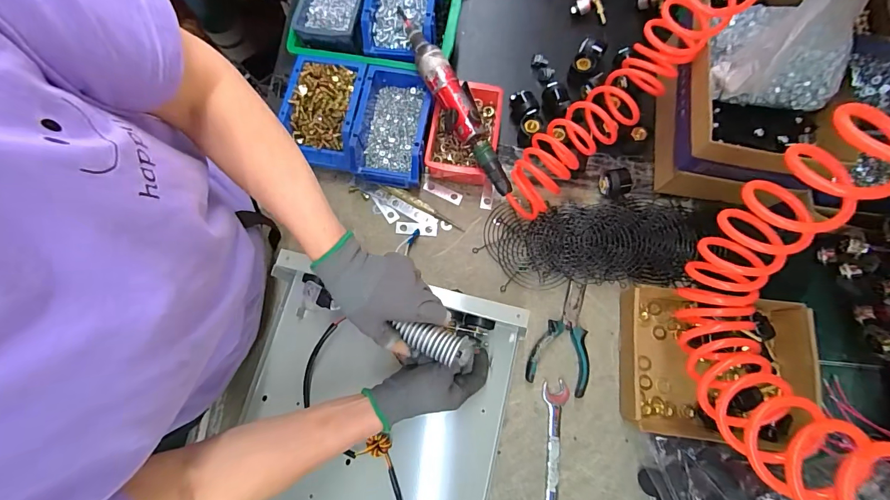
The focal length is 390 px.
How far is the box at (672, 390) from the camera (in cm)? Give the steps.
Opposite edges: (618, 368), (820, 368)
Physical span ≈ 26.3 cm
Apparent span = 820 - 618 = 202 px
Distance from the camera = focal length × physical span / apparent span = 390 × 26.3 / 202 = 50.8 cm
